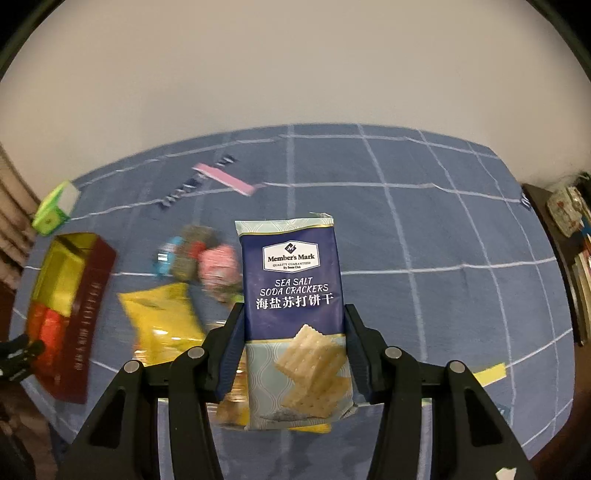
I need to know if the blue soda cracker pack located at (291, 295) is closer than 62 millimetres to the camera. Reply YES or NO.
NO
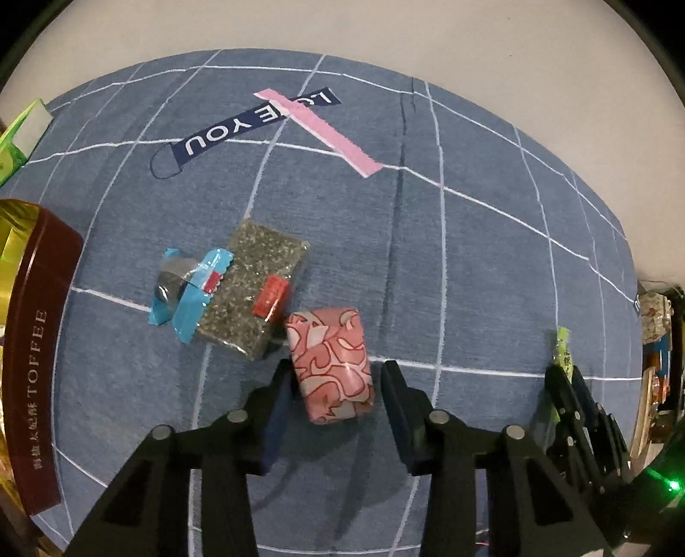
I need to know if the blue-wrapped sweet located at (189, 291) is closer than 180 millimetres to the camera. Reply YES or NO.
YES
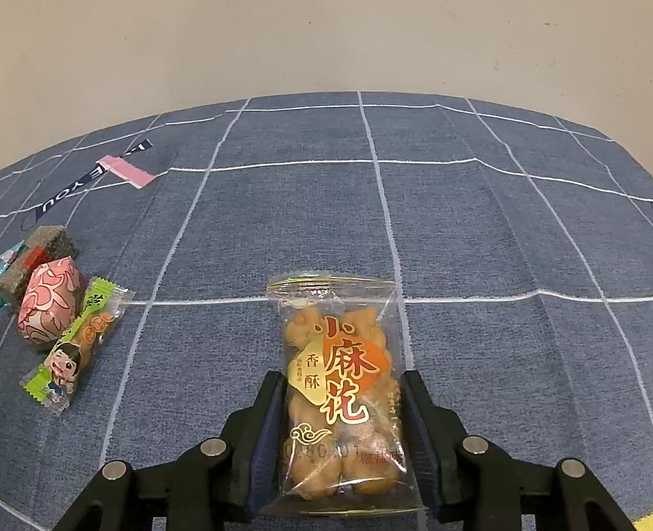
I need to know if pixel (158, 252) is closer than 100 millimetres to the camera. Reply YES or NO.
NO
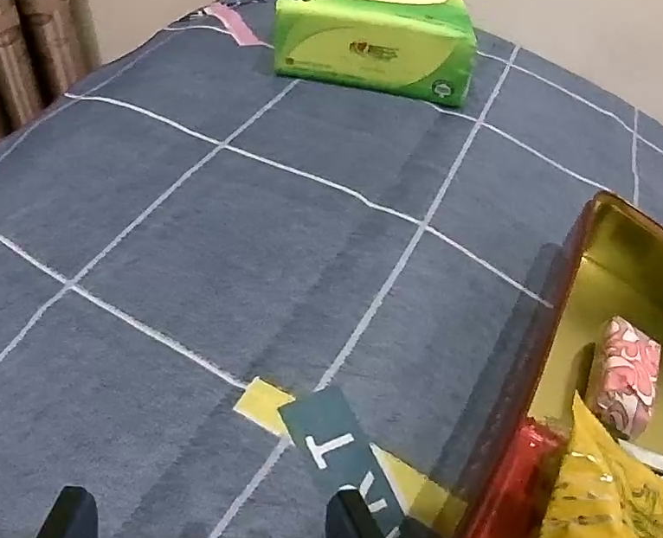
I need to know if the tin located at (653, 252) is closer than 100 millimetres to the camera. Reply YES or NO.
NO
